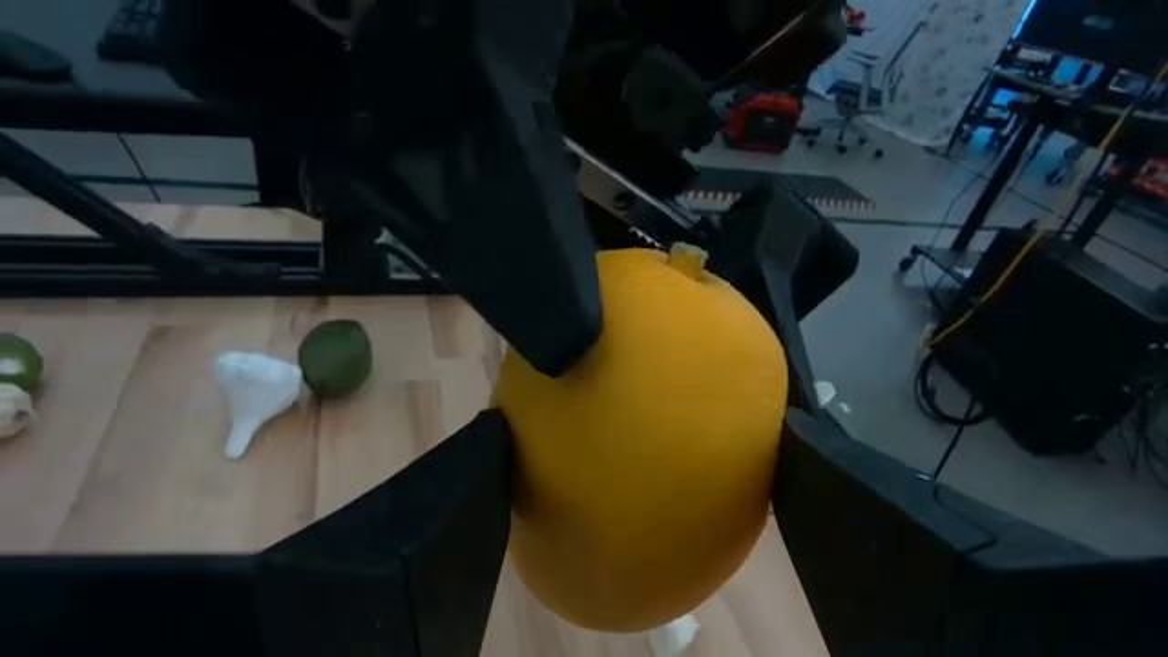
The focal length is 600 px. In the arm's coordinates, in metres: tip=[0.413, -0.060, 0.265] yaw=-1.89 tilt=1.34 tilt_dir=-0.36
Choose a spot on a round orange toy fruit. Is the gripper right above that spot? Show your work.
Round orange toy fruit: pixel (646, 431)
Spot straight below the gripper: (647, 433)
Error right in the image ~ -0.005 m
Error up in the image ~ -0.016 m
Image right, in the arm's axes = (cos(yaw), sin(yaw)) = (cos(-1.89), sin(-1.89)) = (-0.314, -0.949)
Image up, in the arm's axes = (-sin(yaw), cos(yaw)) = (0.949, -0.314)
Move = error right * image right + error up * image up = -0.005 * (-0.314, -0.949) + (-0.016) * (0.949, -0.314) = (-0.014, 0.010) m
Target = tip + move = (0.413, -0.060) + (-0.014, 0.010) = (0.399, -0.050) m
Distance to move = sqrt((-0.014)**2 + 0.010**2) = 0.017 m
Lined up (within 0.02 m)? 0.017 < 0.02, so yes
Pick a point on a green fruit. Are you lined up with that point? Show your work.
Green fruit: pixel (334, 354)
Spot straight below the gripper: (647, 433)
Error right in the image ~ -0.172 m
Error up in the image ~ 0.284 m
Image right, in the arm's axes = (cos(yaw), sin(yaw)) = (cos(-1.89), sin(-1.89)) = (-0.314, -0.949)
Image up, in the arm's axes = (-sin(yaw), cos(yaw)) = (0.949, -0.314)
Move = error right * image right + error up * image up = -0.172 * (-0.314, -0.949) + 0.284 * (0.949, -0.314) = (0.324, 0.074) m
Target = tip + move = (0.413, -0.060) + (0.324, 0.074) = (0.737, 0.014) m
Distance to move = sqrt(0.324**2 + 0.074**2) = 0.332 m
Lined up (within 0.02 m)? 0.332 >= 0.02, so no
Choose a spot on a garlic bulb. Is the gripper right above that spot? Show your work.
Garlic bulb: pixel (258, 380)
Spot straight below the gripper: (647, 433)
Error right in the image ~ -0.209 m
Error up in the image ~ 0.241 m
Image right, in the arm's axes = (cos(yaw), sin(yaw)) = (cos(-1.89), sin(-1.89)) = (-0.314, -0.949)
Image up, in the arm's axes = (-sin(yaw), cos(yaw)) = (0.949, -0.314)
Move = error right * image right + error up * image up = -0.209 * (-0.314, -0.949) + 0.241 * (0.949, -0.314) = (0.294, 0.123) m
Target = tip + move = (0.413, -0.060) + (0.294, 0.123) = (0.707, 0.063) m
Distance to move = sqrt(0.294**2 + 0.123**2) = 0.319 m
Lined up (within 0.02 m)? 0.319 >= 0.02, so no
